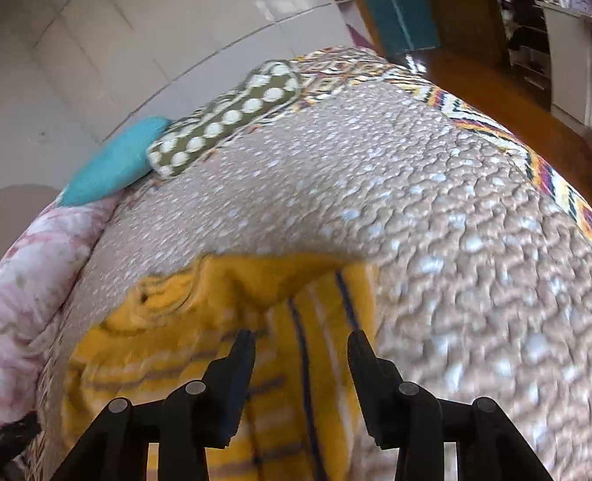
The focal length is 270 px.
Depth-wise, of the surface at <448, 119> and the surface at <277, 41>, the nearer is the surface at <448, 119>.
Of the pair the surface at <103, 305> and the surface at <218, 235>, the one farther out is the surface at <103, 305>.
Between the surface at <169, 204> and the surface at <521, 326>, the lens is nearest to the surface at <521, 326>.
Along the camera's viewing axis, the surface at <326, 366> is fourteen centimetres out.
Measured point to point, the surface at <521, 326> and the surface at <326, 366> are thirteen centimetres apart.
The distance from the surface at <448, 119> to the surface at <169, 204> is fifty centimetres.
